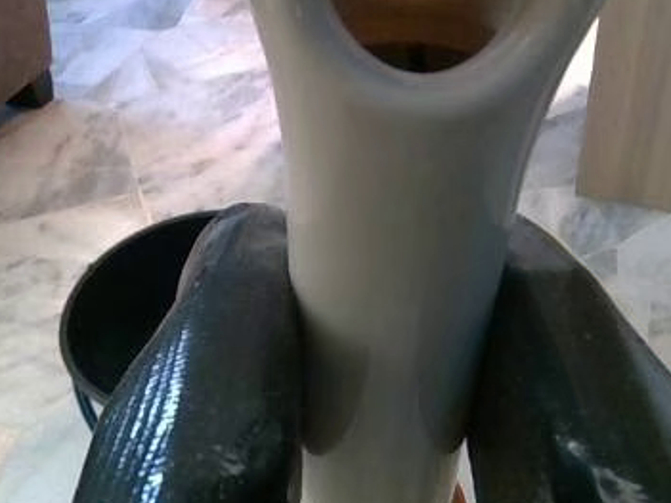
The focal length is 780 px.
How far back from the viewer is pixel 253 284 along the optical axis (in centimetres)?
7.5

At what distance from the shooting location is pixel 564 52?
6.5 centimetres

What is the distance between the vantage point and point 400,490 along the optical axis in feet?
0.303

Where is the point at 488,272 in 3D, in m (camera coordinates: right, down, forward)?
(0.014, 0.002, 0.072)

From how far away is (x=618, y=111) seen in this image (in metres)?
1.195

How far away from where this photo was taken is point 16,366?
1.155 meters

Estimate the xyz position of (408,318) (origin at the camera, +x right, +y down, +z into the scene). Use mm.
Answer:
(7, 6, 71)

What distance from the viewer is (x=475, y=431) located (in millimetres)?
85

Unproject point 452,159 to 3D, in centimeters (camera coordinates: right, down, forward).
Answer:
(0.9, -0.8, 6.1)

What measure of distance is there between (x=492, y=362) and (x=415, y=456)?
0.054ft

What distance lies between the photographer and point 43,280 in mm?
1290

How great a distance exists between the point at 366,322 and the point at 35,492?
104.6 centimetres

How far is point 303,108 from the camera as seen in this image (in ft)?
0.205

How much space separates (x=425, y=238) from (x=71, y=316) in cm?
81.8

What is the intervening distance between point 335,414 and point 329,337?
0.013 m

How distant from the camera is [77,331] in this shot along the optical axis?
837mm
